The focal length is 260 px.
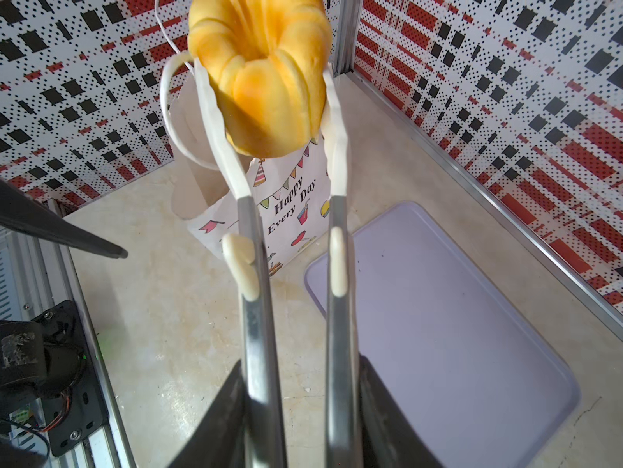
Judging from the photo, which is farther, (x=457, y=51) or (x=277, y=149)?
(x=457, y=51)

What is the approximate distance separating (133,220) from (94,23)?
0.961 feet

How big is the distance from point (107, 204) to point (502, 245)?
768 mm

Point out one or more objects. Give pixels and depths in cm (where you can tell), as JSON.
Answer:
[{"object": "paper bag", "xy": [287, 206], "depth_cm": 32.5}, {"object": "ring bun", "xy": [262, 76]}]

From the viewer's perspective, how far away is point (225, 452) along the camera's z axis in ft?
0.21

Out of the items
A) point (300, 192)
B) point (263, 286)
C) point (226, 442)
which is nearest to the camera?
point (226, 442)

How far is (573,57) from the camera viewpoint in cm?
37.2

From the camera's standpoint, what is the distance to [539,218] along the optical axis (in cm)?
53.4

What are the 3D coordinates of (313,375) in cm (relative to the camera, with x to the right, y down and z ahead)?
(0.2, 20.2, 40.6)

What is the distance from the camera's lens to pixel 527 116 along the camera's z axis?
0.46 m

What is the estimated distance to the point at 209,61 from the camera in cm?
12.3

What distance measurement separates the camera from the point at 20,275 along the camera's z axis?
1.435ft

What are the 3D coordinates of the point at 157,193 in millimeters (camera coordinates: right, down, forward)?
(-316, -77, 518)

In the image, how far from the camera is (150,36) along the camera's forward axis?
413 mm

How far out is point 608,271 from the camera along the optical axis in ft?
1.60

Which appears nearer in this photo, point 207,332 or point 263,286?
point 263,286

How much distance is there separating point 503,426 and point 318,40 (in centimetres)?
51.2

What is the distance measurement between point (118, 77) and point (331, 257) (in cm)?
54.0
